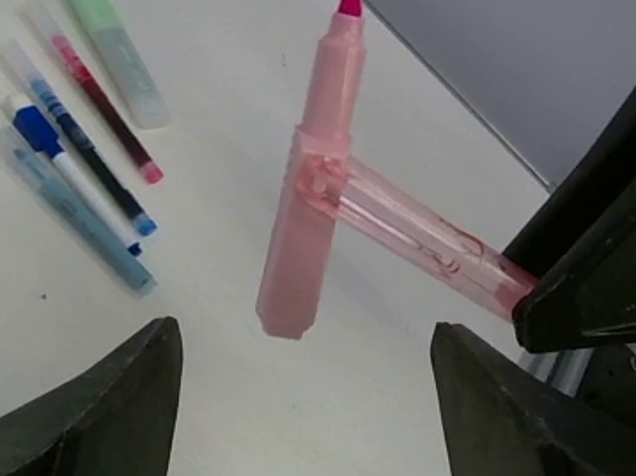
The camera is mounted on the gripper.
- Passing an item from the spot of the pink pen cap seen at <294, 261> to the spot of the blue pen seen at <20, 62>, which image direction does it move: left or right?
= left
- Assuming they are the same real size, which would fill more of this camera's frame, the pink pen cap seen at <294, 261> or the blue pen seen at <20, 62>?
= the pink pen cap
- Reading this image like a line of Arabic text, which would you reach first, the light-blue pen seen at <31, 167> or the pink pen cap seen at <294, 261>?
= the pink pen cap
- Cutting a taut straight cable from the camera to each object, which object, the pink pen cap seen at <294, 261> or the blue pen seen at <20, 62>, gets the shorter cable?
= the pink pen cap
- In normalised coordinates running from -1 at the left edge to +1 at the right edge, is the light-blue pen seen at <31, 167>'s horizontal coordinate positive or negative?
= negative
